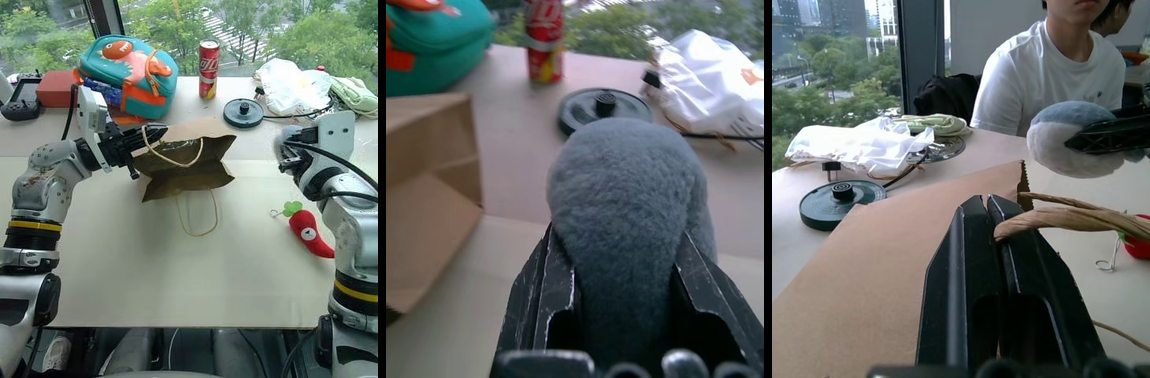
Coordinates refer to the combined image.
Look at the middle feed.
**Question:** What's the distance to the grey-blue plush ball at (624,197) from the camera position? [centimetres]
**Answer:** roughly 6.7 cm

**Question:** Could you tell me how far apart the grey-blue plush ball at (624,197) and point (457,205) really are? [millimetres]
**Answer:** roughly 193 mm

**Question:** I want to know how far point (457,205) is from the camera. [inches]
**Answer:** roughly 9.2 in

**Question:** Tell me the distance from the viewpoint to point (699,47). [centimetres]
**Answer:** roughly 46.7 cm

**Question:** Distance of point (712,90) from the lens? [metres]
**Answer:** roughly 0.381 m

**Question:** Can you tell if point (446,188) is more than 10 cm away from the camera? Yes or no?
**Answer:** yes

